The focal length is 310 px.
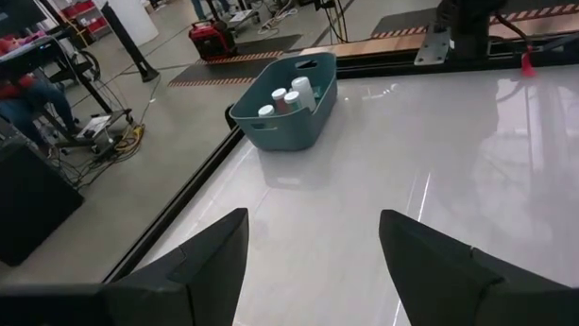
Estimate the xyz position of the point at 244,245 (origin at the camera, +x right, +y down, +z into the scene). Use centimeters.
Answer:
(-1.4, 2.6, 9.6)

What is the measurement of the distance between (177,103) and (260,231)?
314.5cm

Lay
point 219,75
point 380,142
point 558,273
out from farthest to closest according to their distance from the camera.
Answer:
point 219,75
point 380,142
point 558,273

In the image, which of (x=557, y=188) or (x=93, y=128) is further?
(x=93, y=128)

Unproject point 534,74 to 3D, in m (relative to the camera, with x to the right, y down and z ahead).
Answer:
(0.365, -0.132, 0.455)

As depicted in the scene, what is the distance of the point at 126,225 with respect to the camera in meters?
1.973

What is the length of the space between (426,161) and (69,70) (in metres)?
3.455

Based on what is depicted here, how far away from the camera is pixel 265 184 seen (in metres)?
0.471

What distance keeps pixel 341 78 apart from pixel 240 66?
295.6 cm

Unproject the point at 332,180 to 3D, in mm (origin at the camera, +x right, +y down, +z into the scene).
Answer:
(60, 25, 431)

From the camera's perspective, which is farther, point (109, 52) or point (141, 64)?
point (109, 52)

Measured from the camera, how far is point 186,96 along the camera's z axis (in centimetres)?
328.2

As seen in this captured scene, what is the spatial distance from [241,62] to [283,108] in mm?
3146

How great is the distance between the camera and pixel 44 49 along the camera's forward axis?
2.662 metres

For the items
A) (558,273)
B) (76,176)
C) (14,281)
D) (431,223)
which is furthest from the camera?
(76,176)

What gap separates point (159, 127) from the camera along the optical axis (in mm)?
2952

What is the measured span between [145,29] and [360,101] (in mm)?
5544

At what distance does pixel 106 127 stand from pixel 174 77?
1123 mm

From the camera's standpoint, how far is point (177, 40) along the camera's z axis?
5057 mm

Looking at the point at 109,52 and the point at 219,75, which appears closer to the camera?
the point at 219,75

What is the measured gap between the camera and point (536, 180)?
1.083 feet

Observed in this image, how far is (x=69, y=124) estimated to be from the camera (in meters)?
3.177

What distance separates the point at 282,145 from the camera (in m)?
0.498
